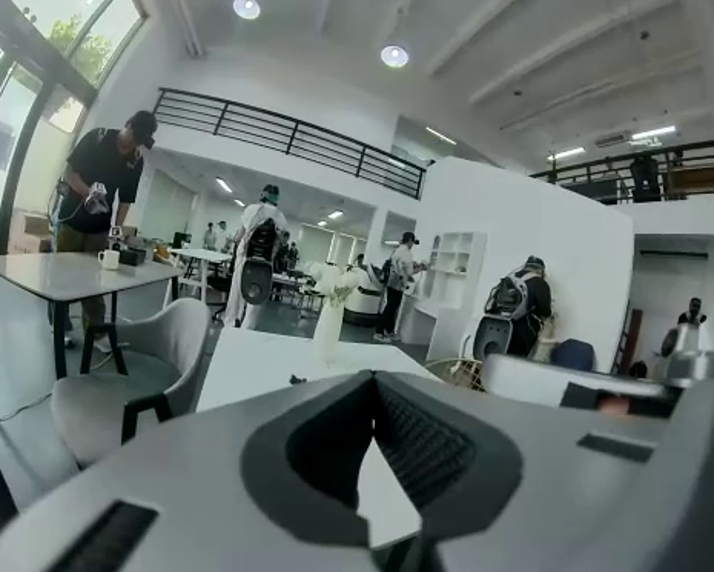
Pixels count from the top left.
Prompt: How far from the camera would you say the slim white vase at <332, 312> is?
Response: 0.68 metres

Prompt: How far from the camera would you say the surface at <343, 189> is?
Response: 4.25 metres

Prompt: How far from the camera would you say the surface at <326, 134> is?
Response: 4.07 metres

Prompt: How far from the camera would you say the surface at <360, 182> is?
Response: 4.29 metres

